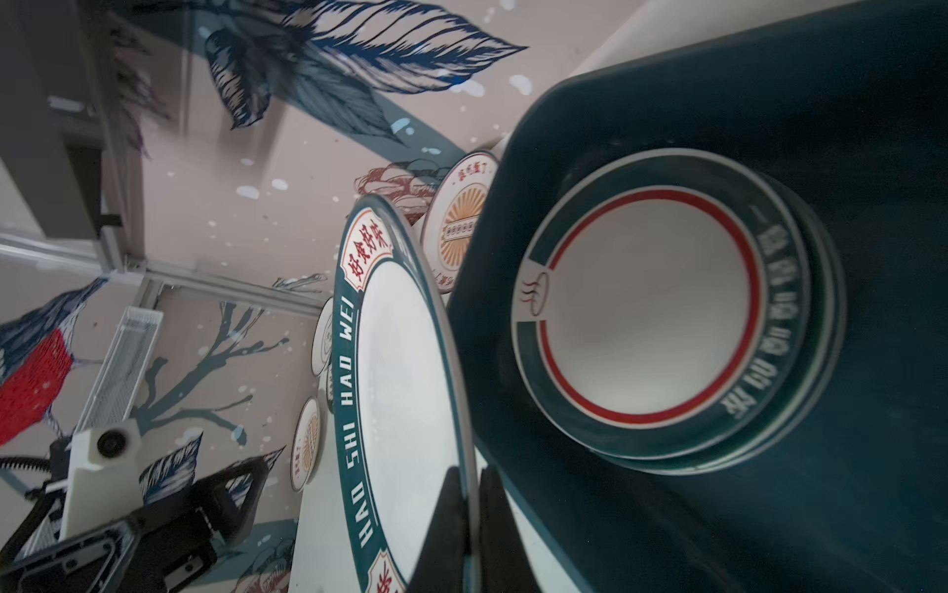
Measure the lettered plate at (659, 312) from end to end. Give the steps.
Actual size: about 16.6 cm
Edges: (660, 149), (660, 458)
Size in pixels = 458 - 149 = 309 px
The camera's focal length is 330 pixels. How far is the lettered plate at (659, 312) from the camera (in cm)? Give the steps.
Distance from the camera = focal length * actual size / size in pixels = 330 * 16.6 / 309 = 17.7 cm
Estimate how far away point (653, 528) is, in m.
0.184
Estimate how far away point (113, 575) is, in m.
0.194
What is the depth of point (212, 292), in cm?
76.0
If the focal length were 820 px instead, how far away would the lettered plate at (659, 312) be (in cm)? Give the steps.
Distance from the camera = focal length * actual size / size in pixels = 820 * 16.6 / 309 = 44.1 cm
